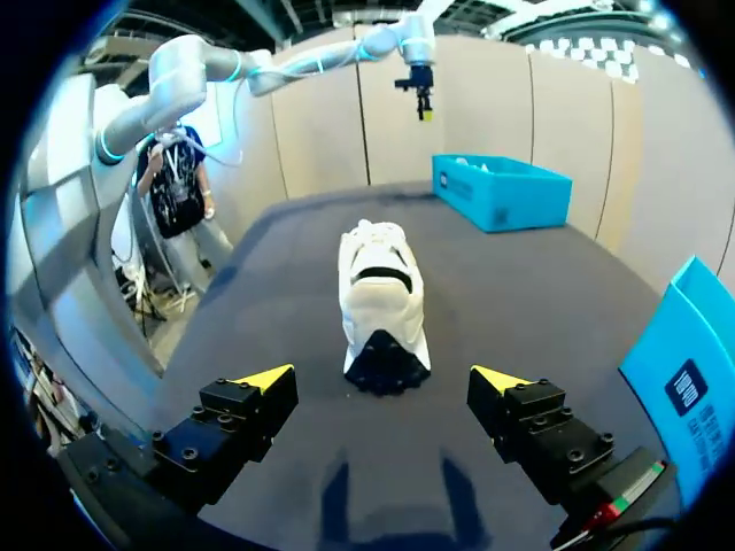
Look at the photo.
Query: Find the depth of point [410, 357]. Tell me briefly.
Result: The depth of point [410, 357] is 21.9cm.
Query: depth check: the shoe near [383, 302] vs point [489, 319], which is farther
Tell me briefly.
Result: Of the shoe near [383, 302] and point [489, 319], the more distant from the viewpoint is point [489, 319].
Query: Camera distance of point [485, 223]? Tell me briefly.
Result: From the viewpoint of this photo, point [485, 223] is 51.5cm away.
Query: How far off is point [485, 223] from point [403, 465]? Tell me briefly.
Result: Measured in 3D, the distance from point [403, 465] to point [485, 223] is 50.7cm.
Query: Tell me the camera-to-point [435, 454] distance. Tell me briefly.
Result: The range from the camera to point [435, 454] is 17.4cm.
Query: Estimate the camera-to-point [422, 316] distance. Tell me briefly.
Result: In this image, the depth of point [422, 316] is roughly 22.8cm.
